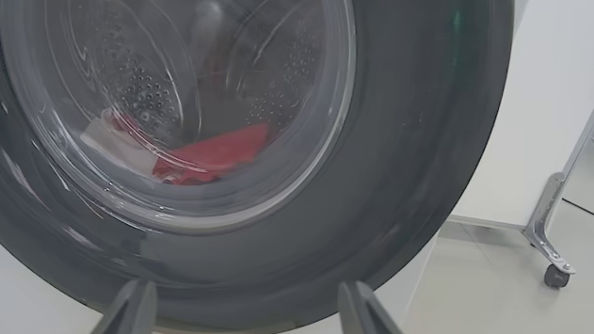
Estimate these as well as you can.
I wonder if the surface at (572, 125) is further away from the camera than the surface at (88, 126). Answer yes or no.
Answer: yes
I wonder if the surface at (501, 303) is further away from the camera than the surface at (127, 199). Answer yes or no.
Answer: yes
I wonder if the surface at (28, 323) is further away from the camera than the surface at (127, 246). Answer yes or no.
Answer: yes
